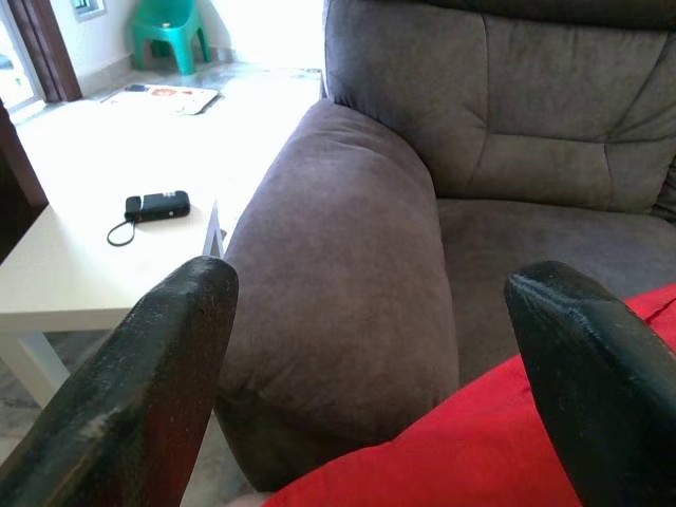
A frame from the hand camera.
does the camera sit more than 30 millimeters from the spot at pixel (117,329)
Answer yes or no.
Yes
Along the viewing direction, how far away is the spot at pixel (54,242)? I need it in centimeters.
~76.9 centimeters
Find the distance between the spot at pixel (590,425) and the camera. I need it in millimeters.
~69 millimeters
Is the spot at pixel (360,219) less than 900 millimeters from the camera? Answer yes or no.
Yes
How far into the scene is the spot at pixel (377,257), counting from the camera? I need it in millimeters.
~454 millimeters
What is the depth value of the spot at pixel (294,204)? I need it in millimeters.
~499 millimeters
